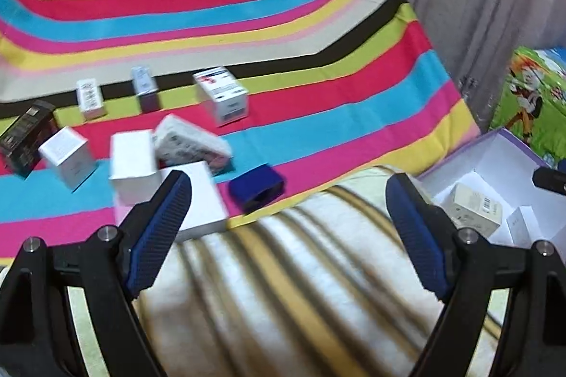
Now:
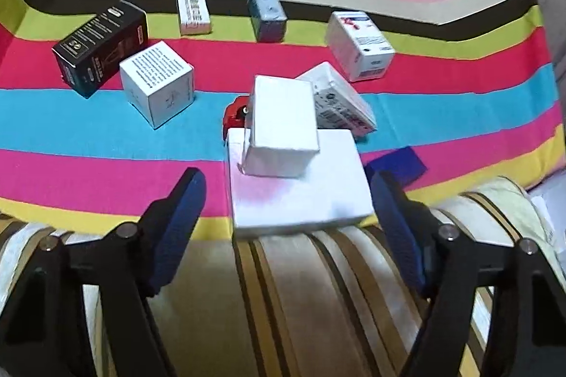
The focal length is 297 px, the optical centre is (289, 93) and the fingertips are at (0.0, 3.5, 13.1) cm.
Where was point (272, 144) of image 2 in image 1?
[120, 176]
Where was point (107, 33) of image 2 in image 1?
[29, 127]
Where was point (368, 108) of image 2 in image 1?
[222, 142]
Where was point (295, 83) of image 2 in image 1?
[140, 133]
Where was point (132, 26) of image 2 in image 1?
[45, 119]
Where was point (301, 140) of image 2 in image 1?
[140, 170]
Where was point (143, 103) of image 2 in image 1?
[58, 173]
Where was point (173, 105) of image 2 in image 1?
[79, 172]
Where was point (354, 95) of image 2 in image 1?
[201, 133]
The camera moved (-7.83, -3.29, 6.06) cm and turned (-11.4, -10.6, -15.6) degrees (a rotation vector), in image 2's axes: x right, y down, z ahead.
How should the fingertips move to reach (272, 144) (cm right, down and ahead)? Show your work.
Match in image 1: (120, 176)
Lens distortion: too large to triangulate
Depth by eye ≈ 13.8 cm
Right of the camera = (x - centre x) · depth / focal length = (272 - 289) · 13.8 / 297 = -0.8 cm
Down from the camera = (y - centre y) · depth / focal length = (144 - 93) · 13.8 / 297 = 2.4 cm
From the fingertips = (right, down, depth) - fingertips = (-0.8, 2.4, 13.8) - (0.0, 3.5, 13.1) = (-0.8, -1.1, 0.7) cm
Between the fingers? maybe
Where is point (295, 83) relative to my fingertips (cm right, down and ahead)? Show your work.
Match in image 1: (140, 133)
Lens distortion: too large to triangulate
Depth by eye ≈ 16.1 cm
Right of the camera = (x - centre x) · depth / focal length = (295 - 289) · 16.1 / 297 = 0.3 cm
Down from the camera = (y - centre y) · depth / focal length = (83 - 93) · 16.1 / 297 = -0.5 cm
From the fingertips = (right, down, depth) - fingertips = (0.3, -0.5, 16.1) - (0.0, 3.5, 13.1) = (0.3, -4.0, 3.0) cm
Between the fingers? no
